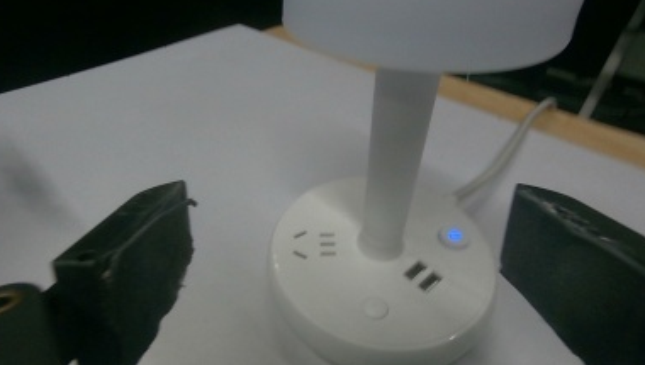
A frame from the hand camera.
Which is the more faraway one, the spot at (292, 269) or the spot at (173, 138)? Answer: Of the pair the spot at (292, 269) and the spot at (173, 138), the one farther out is the spot at (173, 138).
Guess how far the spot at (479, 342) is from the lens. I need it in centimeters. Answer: Relative to the camera, the spot at (479, 342) sits at a depth of 18.6 centimeters.
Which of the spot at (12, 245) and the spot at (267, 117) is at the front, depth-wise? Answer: Of the spot at (12, 245) and the spot at (267, 117), the one in front from the camera's view is the spot at (12, 245).
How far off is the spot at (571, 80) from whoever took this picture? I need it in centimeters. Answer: From the viewpoint of this photo, the spot at (571, 80) is 151.5 centimeters away.
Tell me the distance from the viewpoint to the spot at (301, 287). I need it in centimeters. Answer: The spot at (301, 287) lies at roughly 17.3 centimeters from the camera.
